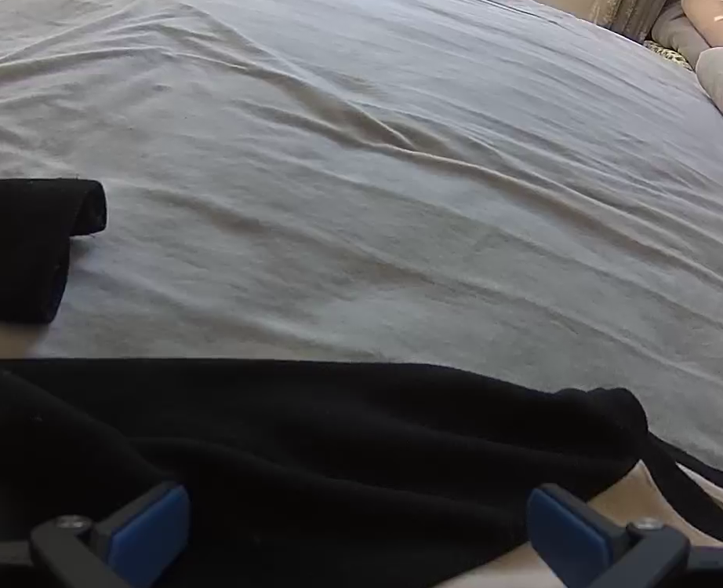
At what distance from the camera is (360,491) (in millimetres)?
159

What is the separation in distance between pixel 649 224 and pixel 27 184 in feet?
1.280

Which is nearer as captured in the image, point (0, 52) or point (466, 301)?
point (466, 301)

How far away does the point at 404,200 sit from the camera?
315 millimetres

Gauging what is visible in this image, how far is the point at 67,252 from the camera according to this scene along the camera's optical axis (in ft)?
0.643

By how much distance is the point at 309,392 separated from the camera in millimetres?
191

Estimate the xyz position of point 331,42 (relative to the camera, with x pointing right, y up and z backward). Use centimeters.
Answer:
(-2.7, 23.2, -50.6)

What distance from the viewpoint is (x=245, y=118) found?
1.133 ft

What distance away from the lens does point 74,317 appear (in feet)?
0.638

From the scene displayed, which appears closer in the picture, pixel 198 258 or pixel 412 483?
pixel 412 483

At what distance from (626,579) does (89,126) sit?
1.075 ft

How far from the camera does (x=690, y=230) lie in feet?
1.342

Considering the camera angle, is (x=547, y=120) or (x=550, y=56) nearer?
(x=547, y=120)

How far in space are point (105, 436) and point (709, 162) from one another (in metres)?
0.699

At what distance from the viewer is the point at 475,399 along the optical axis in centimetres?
19.8

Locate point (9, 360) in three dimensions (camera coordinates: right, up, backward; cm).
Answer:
(-11.7, -2.0, -16.9)

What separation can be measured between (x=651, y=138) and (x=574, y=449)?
1.674 feet

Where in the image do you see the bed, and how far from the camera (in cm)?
(363, 129), 37.1 cm
